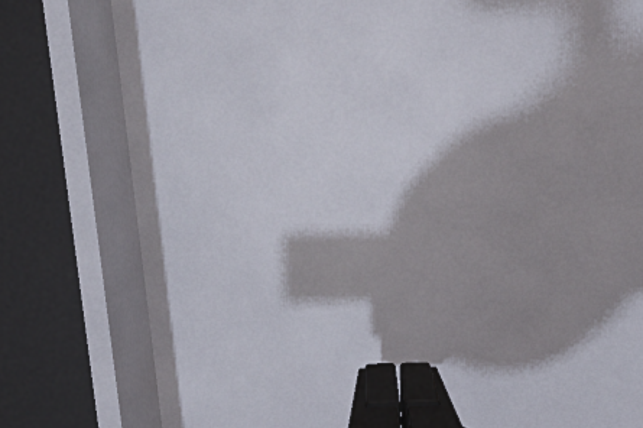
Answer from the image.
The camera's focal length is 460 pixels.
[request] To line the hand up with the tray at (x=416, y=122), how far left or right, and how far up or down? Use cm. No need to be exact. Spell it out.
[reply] One centimetre to the right; eight centimetres up
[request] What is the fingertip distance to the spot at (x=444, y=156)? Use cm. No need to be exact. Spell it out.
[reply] Seven centimetres
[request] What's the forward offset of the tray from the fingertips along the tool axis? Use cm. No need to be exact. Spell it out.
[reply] Two centimetres
